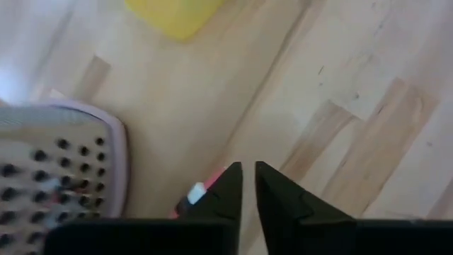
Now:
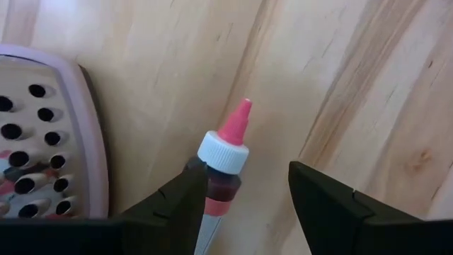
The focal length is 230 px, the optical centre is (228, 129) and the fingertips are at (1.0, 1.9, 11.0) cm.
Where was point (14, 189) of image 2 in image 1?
[59, 200]
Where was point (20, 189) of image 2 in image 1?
[61, 201]
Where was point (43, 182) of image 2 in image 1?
[73, 197]
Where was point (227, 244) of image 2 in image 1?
out of view
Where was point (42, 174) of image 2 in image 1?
[73, 192]
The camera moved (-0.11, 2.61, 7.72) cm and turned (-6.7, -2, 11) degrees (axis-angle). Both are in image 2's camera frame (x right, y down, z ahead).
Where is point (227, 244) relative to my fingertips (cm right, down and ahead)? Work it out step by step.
In image 1: out of view, so can't triangulate
Depth by eye ≈ 15.7 cm
Right of the camera = (x − centre x) × depth ÷ focal length = (227 − 228) × 15.7 ÷ 230 = -0.1 cm
Down from the camera = (y − centre y) × depth ÷ focal length = (244 − 129) × 15.7 ÷ 230 = 7.8 cm
From the fingertips = (right, down, depth) − fingertips = (-0.1, 7.8, 15.7) − (1.0, 1.9, 11.0) = (-1.1, 5.9, 4.7) cm
Between the fingers? no
